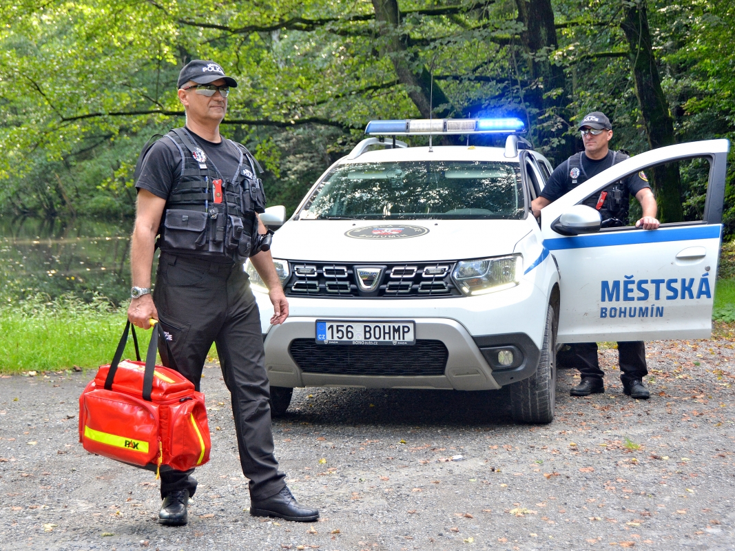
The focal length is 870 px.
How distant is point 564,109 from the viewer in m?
13.5

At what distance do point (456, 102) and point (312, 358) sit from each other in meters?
10.1

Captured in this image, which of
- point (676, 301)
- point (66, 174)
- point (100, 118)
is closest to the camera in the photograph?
point (676, 301)

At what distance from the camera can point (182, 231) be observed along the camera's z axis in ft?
12.0

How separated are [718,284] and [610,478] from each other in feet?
34.6

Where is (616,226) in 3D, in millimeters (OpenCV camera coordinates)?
(1781, -347, 6208)

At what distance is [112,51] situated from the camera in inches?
722

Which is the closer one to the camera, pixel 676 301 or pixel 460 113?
pixel 676 301

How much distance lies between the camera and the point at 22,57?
17.5 m

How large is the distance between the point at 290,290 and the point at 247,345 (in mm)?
1470

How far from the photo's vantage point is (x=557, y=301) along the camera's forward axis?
599cm

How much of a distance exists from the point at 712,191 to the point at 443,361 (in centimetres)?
230

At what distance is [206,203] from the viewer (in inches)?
145

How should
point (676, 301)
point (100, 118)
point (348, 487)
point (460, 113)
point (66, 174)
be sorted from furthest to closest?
point (66, 174)
point (100, 118)
point (460, 113)
point (676, 301)
point (348, 487)

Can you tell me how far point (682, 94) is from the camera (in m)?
21.6

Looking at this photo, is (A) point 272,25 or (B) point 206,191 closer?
(B) point 206,191

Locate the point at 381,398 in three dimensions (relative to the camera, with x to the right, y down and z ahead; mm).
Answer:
(106, 943, 6706)

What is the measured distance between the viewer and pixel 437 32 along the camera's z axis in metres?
14.7

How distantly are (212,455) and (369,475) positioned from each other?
1.06 metres

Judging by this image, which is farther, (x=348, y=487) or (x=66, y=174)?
(x=66, y=174)

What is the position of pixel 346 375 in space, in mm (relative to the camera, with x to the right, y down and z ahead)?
(-128, 598, 5254)

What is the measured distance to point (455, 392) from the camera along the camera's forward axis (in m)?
6.93

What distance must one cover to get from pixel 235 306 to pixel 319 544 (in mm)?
1072
